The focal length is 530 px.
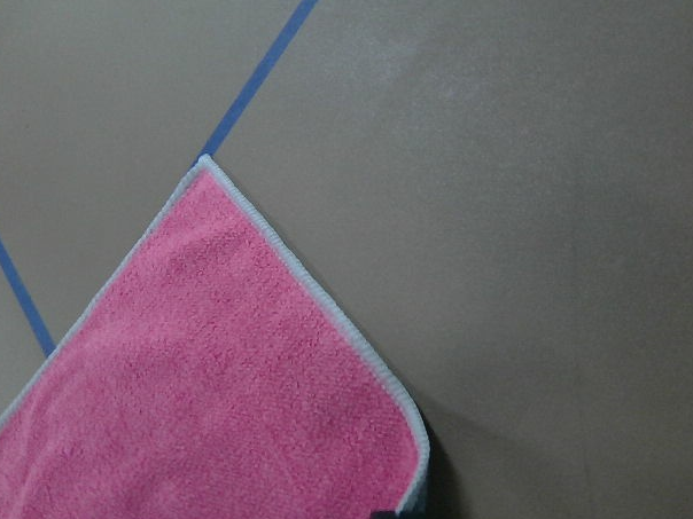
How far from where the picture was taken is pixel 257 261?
0.247m

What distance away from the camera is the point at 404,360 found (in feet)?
0.664

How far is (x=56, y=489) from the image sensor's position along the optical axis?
11.05 inches

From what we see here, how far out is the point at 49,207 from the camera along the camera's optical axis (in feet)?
1.173

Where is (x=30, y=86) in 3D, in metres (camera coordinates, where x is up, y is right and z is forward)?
(0.135, -0.246, 0.412)

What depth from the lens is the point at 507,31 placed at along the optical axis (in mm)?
211

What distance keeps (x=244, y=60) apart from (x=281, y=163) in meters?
0.074

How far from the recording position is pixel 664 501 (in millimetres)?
152

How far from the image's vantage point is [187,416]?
0.245m

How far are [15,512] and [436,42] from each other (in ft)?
1.084

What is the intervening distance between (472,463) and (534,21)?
0.168 meters

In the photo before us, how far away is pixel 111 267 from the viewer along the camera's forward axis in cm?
30.9

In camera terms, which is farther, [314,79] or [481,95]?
[314,79]

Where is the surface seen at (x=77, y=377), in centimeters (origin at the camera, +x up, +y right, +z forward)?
(-6.5, -14.8, 29.4)

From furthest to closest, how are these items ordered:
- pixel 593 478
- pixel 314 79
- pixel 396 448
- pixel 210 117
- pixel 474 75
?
pixel 210 117 → pixel 314 79 → pixel 474 75 → pixel 396 448 → pixel 593 478

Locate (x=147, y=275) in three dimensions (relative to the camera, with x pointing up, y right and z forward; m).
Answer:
(-0.009, -0.107, 0.285)

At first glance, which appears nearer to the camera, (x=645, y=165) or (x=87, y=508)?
(x=645, y=165)

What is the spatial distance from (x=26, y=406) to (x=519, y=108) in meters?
0.313

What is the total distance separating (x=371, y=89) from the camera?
240 millimetres

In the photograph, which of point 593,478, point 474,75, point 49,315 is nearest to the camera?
point 593,478

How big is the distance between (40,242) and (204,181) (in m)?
0.151

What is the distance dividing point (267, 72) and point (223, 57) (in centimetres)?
3.9

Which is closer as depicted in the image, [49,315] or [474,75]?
[474,75]
